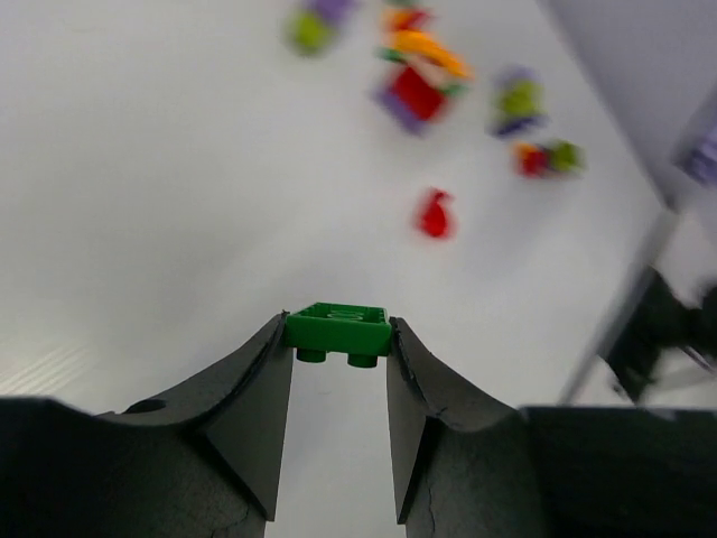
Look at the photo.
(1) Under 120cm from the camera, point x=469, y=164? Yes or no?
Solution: yes
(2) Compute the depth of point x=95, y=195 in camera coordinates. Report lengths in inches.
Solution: 12.4in
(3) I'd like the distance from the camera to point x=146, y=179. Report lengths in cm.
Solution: 33.3cm
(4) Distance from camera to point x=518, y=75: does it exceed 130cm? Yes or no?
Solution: no
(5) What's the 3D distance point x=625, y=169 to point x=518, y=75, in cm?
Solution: 21.7cm
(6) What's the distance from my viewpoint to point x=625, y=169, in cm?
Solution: 61.6cm
